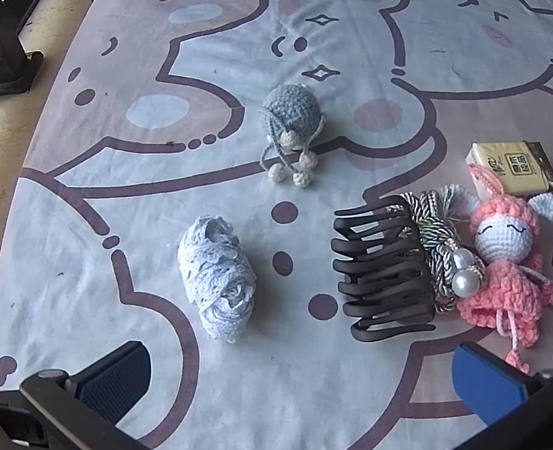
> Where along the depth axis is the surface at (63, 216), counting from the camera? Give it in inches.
15.0
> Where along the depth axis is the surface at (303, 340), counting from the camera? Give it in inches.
12.5
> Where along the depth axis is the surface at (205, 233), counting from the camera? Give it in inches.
12.6
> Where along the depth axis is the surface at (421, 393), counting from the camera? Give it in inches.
11.6
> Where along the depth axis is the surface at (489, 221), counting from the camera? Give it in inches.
12.5
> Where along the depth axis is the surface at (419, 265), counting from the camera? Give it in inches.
11.6
